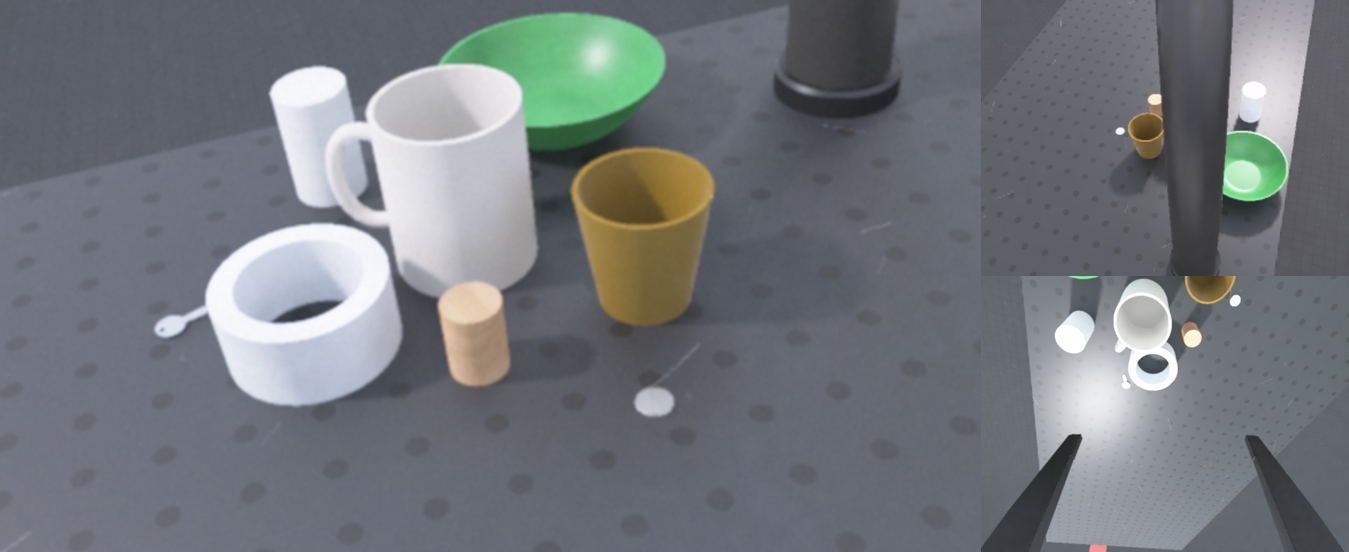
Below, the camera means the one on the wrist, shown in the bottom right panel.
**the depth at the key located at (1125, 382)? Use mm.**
534

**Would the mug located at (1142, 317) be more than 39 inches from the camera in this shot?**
no

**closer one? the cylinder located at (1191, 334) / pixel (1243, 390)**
cylinder located at (1191, 334)

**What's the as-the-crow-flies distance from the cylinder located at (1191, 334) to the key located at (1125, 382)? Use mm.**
202

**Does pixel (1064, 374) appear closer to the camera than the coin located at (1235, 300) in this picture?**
no

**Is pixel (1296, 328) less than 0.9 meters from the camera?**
yes

